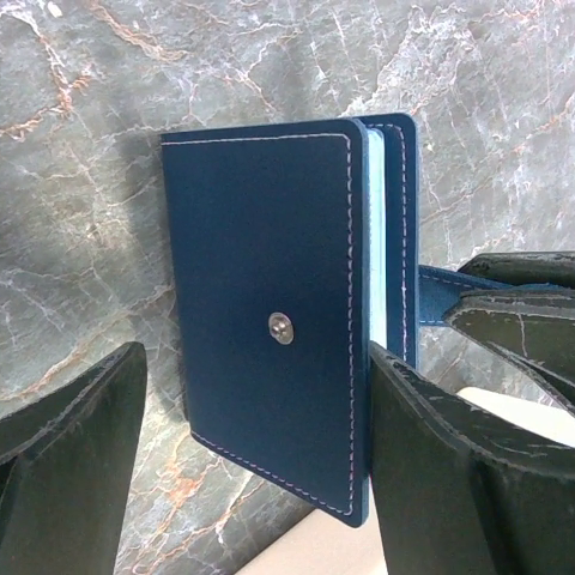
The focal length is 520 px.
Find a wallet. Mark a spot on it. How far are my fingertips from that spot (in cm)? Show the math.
Where the fingertips would meet: pixel (249, 354), depth ≈ 14.9 cm
Wallet: pixel (302, 282), depth ≈ 13.0 cm
Ahead = object depth − fingertip depth = 13.0 − 14.9 = -1.9 cm
Right of the fingertips ≈ 1.4 cm
Down from the fingertips ≈ -2.0 cm
Straight-line distance = √(ahead² + right² + down²) = √((-1.9)² + 1.4² + (-2.0)²) = 3.1 cm
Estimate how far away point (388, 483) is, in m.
0.11
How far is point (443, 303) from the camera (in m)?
0.14
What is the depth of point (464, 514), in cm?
7.3
